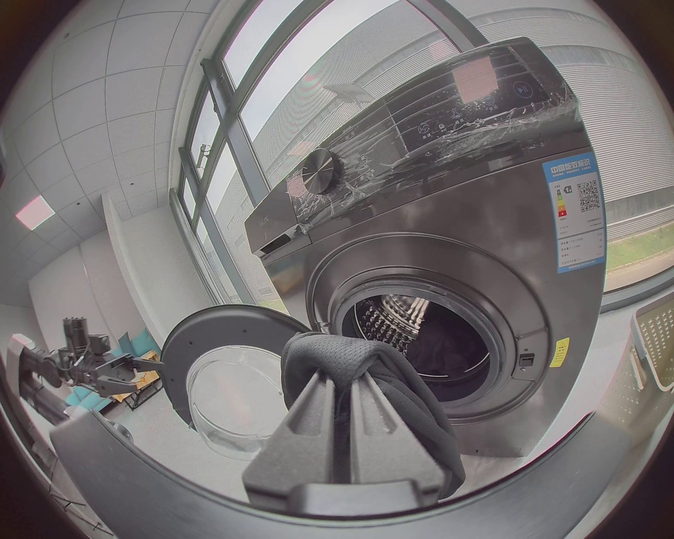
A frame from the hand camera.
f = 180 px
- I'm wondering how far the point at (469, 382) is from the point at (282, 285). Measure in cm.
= 46.6
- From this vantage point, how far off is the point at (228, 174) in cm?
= 158.2
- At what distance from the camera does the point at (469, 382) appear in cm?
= 28.1
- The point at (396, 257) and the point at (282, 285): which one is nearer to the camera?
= point at (396, 257)
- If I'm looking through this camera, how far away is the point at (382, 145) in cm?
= 16.9
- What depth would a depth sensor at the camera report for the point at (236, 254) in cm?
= 217.4
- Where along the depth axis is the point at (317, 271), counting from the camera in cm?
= 33.0
